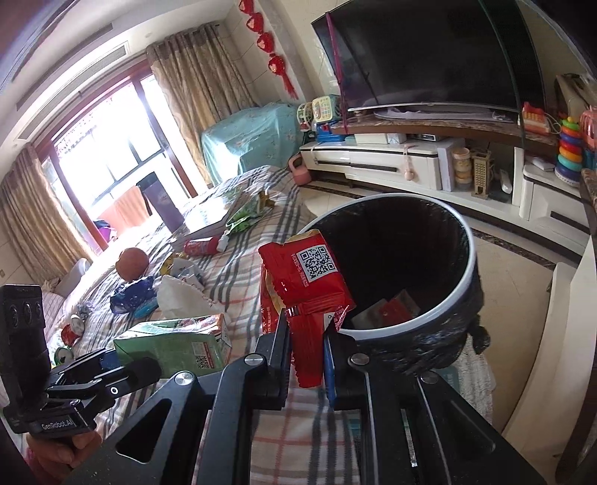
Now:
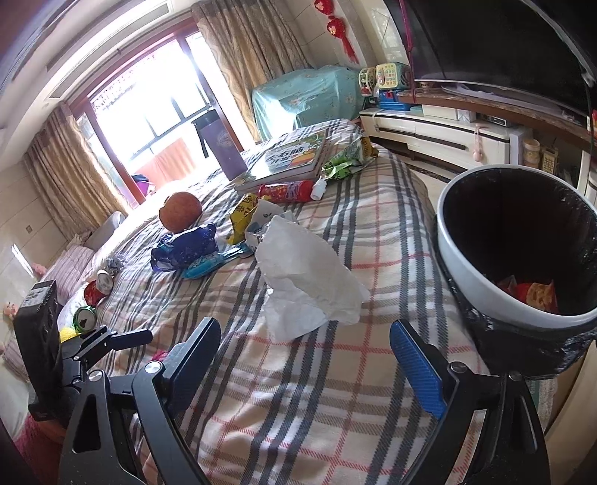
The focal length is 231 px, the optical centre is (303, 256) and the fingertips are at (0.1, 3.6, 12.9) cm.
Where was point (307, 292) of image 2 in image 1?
[182, 319]
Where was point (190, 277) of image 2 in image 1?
[138, 317]
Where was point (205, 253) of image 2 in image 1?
[147, 298]
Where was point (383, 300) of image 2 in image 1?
[240, 324]
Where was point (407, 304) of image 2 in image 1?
[250, 326]
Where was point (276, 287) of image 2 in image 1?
[166, 317]
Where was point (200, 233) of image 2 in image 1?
[142, 284]
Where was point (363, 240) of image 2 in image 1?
[240, 282]
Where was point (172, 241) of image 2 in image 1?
[124, 290]
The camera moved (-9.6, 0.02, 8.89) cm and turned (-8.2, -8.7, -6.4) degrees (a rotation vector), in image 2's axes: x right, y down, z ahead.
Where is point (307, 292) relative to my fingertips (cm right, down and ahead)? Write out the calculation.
Match in image 1: (182, 319)
Lens distortion: too large to triangulate
Depth ≈ 13.8 cm
Right of the camera = (x − centre x) × depth ÷ focal length = (307 − 303) × 13.8 ÷ 231 = 0.2 cm
Down from the camera = (y − centre y) × depth ÷ focal length = (292 − 256) × 13.8 ÷ 231 = 2.2 cm
Offset = (right, down, depth) − fingertips = (0.2, 2.2, 13.8) − (0.1, 3.6, 12.9) = (0.1, -1.4, 0.9) cm
If I closed now, would that point be between the fingertips? maybe
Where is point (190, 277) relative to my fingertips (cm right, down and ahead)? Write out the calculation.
Match in image 1: (138, 317)
Lens distortion: too large to triangulate
Depth ≈ 26.8 cm
Right of the camera ≈ -14.3 cm
Down from the camera ≈ 2.8 cm
Offset = (right, down, depth) − fingertips = (-14.3, 2.8, 26.8) − (0.1, 3.6, 12.9) = (-14.4, -0.8, 13.9) cm
If I closed now, would that point be between the fingertips? no
